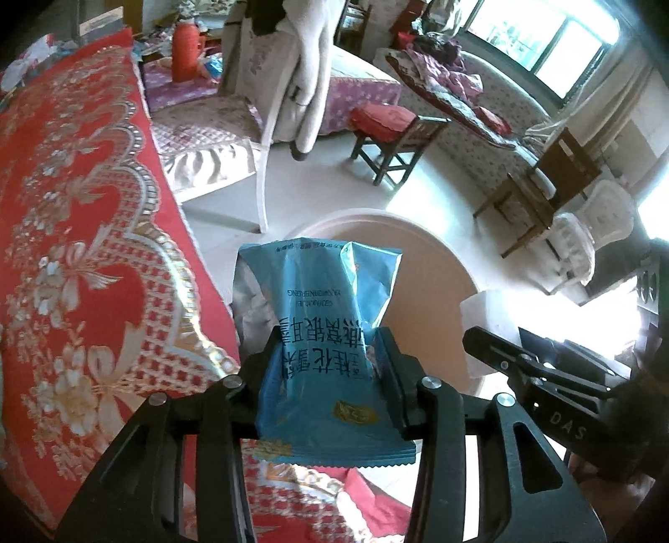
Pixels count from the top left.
Tell me how far into the scene the surface at (324,171) sits, measured from the camera. Use a full sentence.
The photo places the surface at (324,171) at a depth of 132 cm.

Please determine whether the surface at (339,62) is closer to the camera than the surface at (512,96). Write 1 for yes and 0 for no.
1

is the surface at (386,161) closer than 60 cm to the camera
Write 1 for yes and 0 for no.
0

Is the separation between the surface at (207,336) and the camera under 28 cm? Write 1 for yes and 0 for no.
1

How much is the distance from the surface at (512,96) to the surface at (324,171)? Use a full sentence.
As the crow flies, the surface at (512,96) to the surface at (324,171) is 206 cm.

